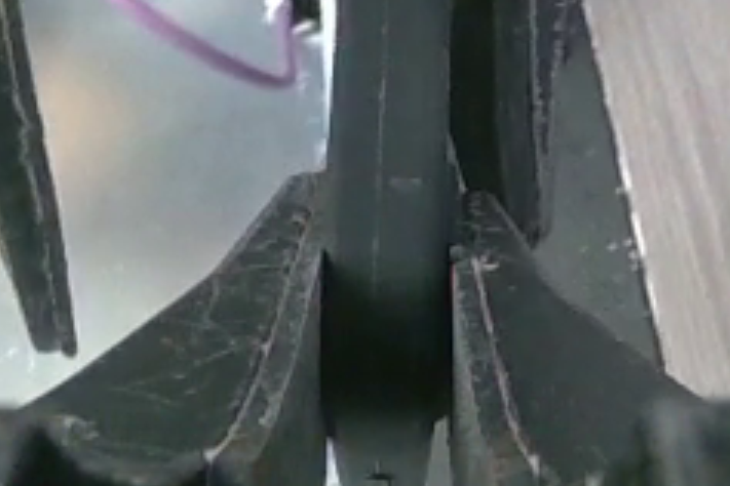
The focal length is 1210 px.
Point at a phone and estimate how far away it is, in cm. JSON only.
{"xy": [401, 38], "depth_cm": 12.6}
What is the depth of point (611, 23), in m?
0.511
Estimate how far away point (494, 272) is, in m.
0.108
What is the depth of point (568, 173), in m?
0.488
